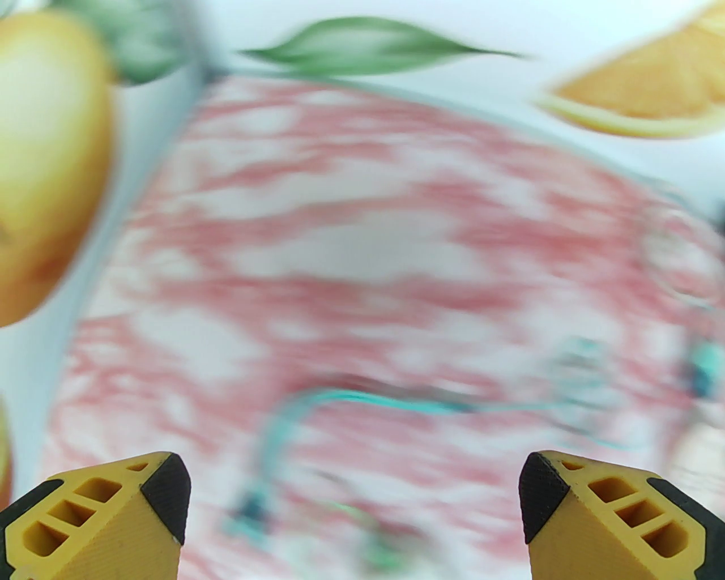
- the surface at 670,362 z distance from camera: 9.5 inches
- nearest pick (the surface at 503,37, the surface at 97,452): the surface at 97,452
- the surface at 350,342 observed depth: 10.3 inches
